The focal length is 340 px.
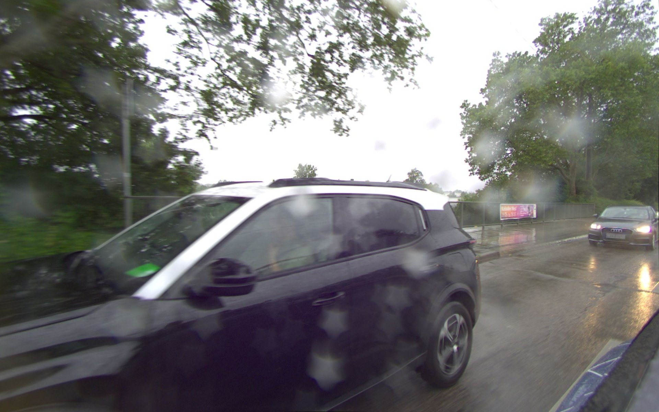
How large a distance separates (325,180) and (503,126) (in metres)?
31.6

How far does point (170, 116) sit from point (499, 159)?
31.5 metres

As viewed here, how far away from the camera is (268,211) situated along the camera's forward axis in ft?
6.98

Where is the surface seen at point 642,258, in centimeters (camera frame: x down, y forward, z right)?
(140, 878, 819)

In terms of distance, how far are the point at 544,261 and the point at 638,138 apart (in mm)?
35473

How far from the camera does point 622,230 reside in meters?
11.0

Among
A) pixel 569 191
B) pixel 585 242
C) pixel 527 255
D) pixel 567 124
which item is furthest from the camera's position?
pixel 569 191

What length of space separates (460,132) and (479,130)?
216 centimetres

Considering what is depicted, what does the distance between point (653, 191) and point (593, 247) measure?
60516mm

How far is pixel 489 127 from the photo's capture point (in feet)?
89.6

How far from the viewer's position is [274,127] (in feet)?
39.9

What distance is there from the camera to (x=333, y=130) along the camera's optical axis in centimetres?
1038

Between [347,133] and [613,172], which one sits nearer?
[347,133]

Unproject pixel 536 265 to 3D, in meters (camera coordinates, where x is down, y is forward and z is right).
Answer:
(1.35, 7.53, 4.67)

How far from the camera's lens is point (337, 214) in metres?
2.63

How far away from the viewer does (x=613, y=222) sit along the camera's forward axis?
11.2 m

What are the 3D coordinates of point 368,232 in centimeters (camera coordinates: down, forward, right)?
(31, 350, 44)

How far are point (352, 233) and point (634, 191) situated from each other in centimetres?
6019

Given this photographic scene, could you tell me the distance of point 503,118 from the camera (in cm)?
2819

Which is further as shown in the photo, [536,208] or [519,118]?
[519,118]

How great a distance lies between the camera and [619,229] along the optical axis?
1102cm

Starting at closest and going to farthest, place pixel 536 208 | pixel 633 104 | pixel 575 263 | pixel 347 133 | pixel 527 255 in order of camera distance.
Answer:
pixel 575 263 < pixel 527 255 < pixel 347 133 < pixel 536 208 < pixel 633 104

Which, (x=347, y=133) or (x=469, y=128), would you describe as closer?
(x=347, y=133)
